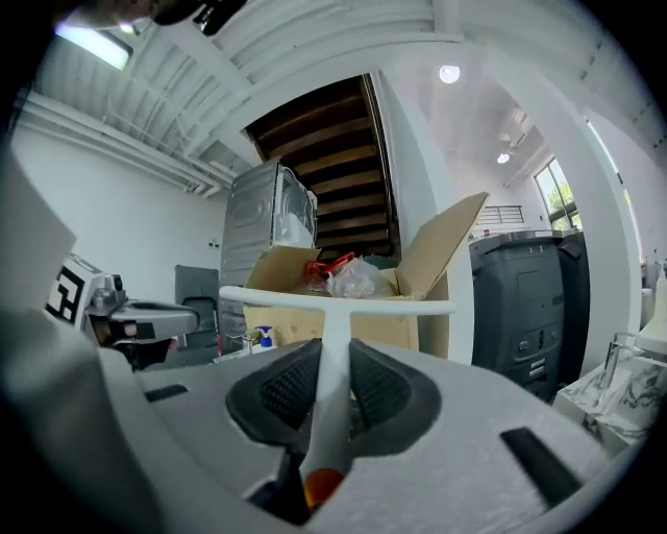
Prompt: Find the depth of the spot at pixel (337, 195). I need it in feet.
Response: About 6.1 feet from the camera.

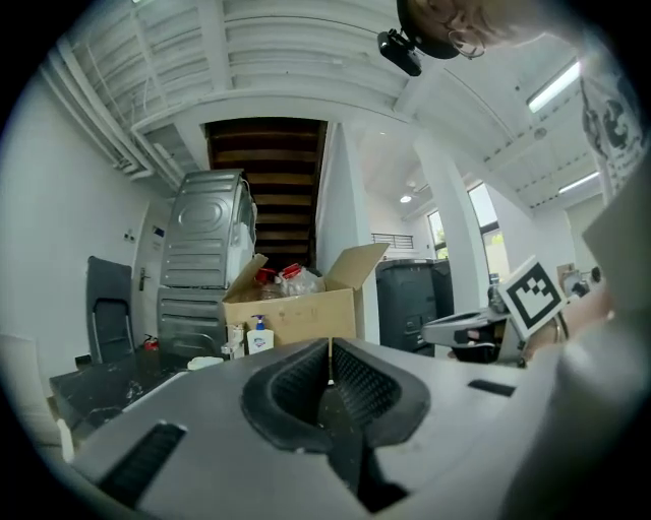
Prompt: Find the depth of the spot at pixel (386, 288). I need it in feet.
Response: About 3.5 feet from the camera.

